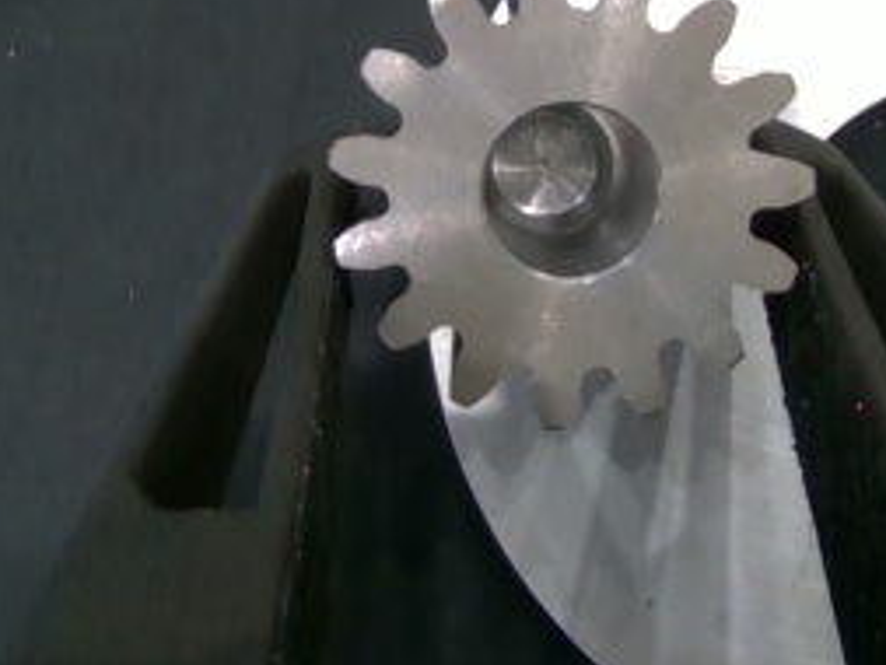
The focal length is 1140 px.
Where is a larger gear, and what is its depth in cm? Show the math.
Position in the image: (572, 176)
Endpoints: (423, 338), (730, 31)
Span in the image = √((730 − 423)² + (338 − 31)²) = 434 px
Real span ≈ 3.8 cm
Distance from the camera = focal length × real span / span in the image = 1140 × 3.8 / 434 = 10.0 cm
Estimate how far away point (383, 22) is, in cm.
15.5
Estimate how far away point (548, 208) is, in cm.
10.7
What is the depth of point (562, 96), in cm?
9.9
